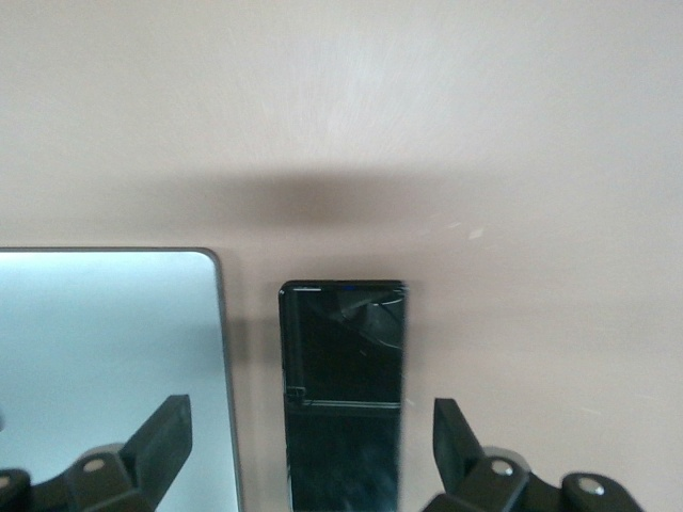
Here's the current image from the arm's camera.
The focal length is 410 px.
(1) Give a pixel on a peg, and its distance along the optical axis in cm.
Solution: Can't see any peg.
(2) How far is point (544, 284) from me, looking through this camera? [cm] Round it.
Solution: 23 cm.
